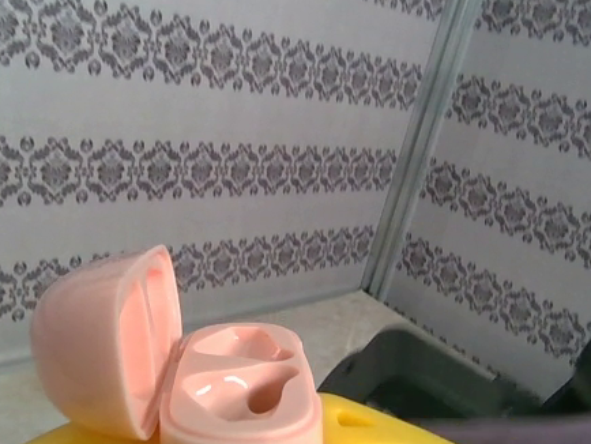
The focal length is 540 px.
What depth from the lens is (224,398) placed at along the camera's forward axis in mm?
74

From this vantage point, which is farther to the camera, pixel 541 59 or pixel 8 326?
pixel 541 59

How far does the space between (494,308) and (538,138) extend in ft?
0.84

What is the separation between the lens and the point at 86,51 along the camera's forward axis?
49.5cm

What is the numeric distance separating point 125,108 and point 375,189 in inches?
18.54

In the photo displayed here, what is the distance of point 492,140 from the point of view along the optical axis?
820 mm

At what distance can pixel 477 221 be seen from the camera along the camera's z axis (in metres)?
0.85

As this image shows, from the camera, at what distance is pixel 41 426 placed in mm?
468

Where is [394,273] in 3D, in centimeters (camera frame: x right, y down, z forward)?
(17.0, 8.9, 95.9)

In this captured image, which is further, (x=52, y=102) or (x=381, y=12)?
(x=381, y=12)

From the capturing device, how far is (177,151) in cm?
60.9

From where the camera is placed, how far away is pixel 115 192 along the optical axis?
1.880ft

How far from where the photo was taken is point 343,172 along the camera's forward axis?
82.5 cm

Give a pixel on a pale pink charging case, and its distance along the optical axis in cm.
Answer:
(243, 433), 5.9 cm

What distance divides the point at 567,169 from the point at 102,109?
0.60 metres

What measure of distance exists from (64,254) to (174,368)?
53.3 centimetres

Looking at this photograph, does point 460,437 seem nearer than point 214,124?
Yes

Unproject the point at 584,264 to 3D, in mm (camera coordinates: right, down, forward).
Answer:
(380, 57, 745)
